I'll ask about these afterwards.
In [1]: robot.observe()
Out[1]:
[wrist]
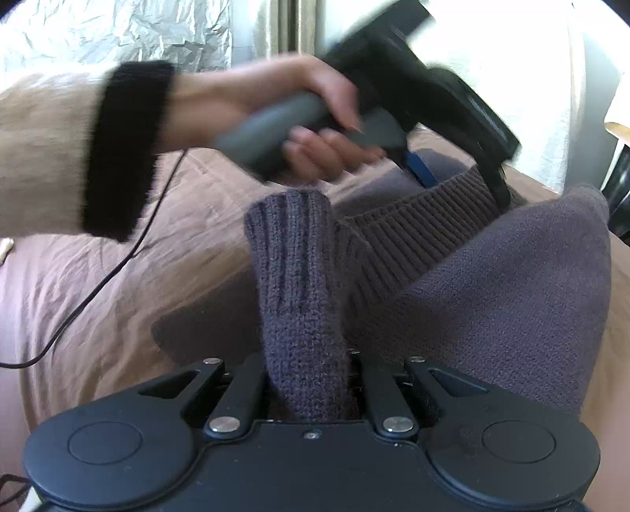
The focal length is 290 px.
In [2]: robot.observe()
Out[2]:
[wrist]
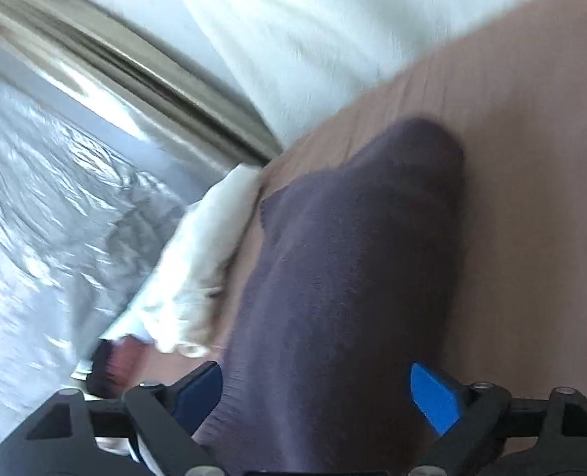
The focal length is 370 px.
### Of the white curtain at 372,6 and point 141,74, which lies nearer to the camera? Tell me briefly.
Going with the white curtain at 372,6.

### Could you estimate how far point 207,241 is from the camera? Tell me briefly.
63.6 centimeters from the camera.

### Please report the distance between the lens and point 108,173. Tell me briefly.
Depth: 124.8 centimeters.

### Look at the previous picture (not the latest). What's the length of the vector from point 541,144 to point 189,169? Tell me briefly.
Looks like 83.8 centimeters.

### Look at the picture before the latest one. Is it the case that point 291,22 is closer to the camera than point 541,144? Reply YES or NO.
NO

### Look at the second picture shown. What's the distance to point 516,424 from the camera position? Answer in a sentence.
Its depth is about 7.3 centimeters.

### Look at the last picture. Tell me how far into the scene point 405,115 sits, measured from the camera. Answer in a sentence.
The depth is 44.6 centimeters.

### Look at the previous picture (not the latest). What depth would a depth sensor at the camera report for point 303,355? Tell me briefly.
About 8.3 centimeters from the camera.

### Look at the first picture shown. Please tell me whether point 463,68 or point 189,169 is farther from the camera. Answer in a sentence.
The farther one is point 463,68.

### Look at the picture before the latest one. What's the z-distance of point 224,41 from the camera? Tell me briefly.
Approximately 99.0 centimeters.

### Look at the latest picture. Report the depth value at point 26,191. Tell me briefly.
104.7 centimeters or so.

